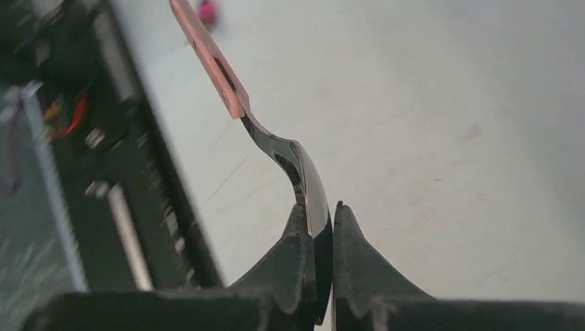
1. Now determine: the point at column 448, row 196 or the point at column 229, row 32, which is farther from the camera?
the point at column 229, row 32
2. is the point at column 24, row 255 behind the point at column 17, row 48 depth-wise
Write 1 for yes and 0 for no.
1
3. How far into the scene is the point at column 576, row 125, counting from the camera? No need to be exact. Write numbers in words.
thirty centimetres
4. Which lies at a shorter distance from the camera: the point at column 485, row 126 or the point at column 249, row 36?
the point at column 485, row 126
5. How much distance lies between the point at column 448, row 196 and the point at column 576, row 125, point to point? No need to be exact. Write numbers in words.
twelve centimetres
